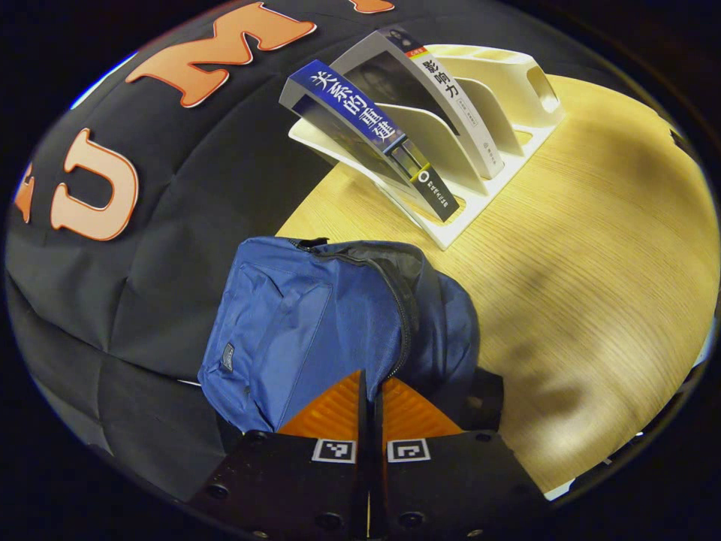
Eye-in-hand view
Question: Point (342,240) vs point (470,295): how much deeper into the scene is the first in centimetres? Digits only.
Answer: 20.3

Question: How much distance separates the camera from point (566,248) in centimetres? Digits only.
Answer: 17.1

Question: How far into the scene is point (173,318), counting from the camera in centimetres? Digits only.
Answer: 53.7

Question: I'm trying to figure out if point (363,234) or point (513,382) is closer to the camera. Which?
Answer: point (513,382)

